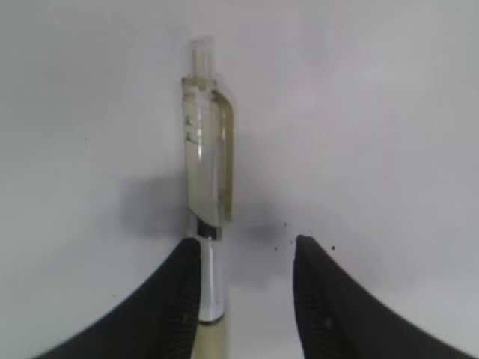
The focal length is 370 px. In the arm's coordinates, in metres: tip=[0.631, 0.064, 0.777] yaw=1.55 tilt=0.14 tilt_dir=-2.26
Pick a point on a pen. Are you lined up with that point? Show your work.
Pen: at (209, 187)
Where the gripper would land: (249, 247)
Offset right in the picture ≈ -0.013 m
Offset up in the picture ≈ 0.025 m
Picture right, in the arm's axes = (cos(yaw), sin(yaw)) = (cos(1.55), sin(1.55)) = (0.021, 1.000)
Picture up, in the arm's axes = (-sin(yaw), cos(yaw)) = (-1.000, 0.021)
Move = offset right × picture right + offset up × picture up = -0.013 × (0.021, 1.000) + 0.025 × (-1.000, 0.021) = (-0.025, -0.012) m
Target = tip + move = (0.631, 0.064) + (-0.025, -0.012) = (0.606, 0.052) m
Distance to move = √((-0.025)² + (-0.012)²) = 0.028 m
Lined up (within 0.02 m)? 0.028 ≥ 0.02, so no
